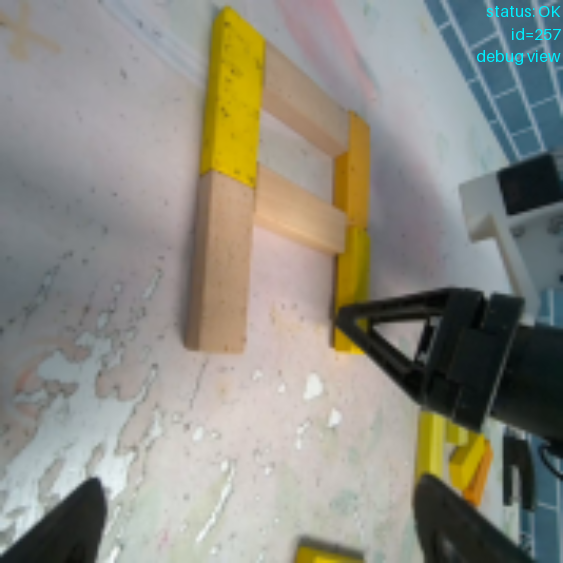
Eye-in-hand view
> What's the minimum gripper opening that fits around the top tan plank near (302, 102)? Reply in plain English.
About 3.8 cm, judging by the image.
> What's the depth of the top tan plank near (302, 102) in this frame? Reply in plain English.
Around 21.4 cm.
